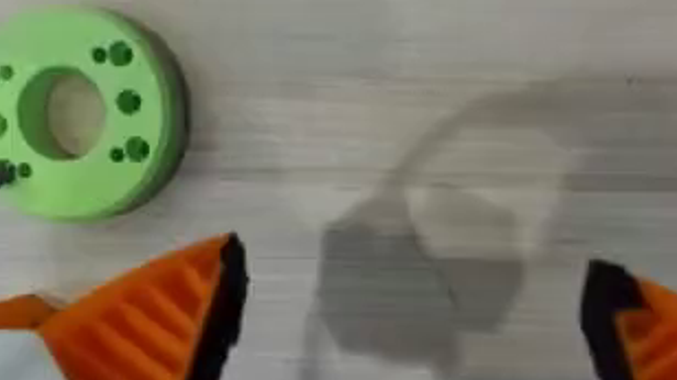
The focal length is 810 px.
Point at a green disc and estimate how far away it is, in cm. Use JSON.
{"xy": [56, 42], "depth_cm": 32.0}
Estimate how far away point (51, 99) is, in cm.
33.9
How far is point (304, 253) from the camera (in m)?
0.34
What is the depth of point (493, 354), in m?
0.33
